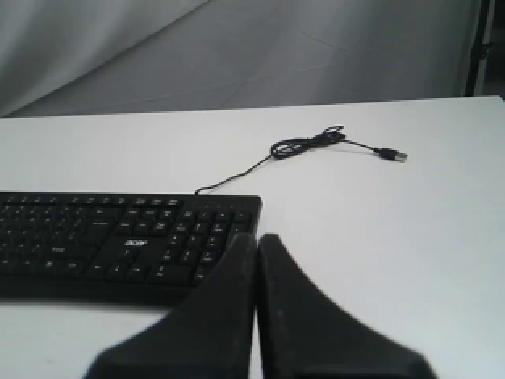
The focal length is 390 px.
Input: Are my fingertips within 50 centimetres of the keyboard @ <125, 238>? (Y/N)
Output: Y
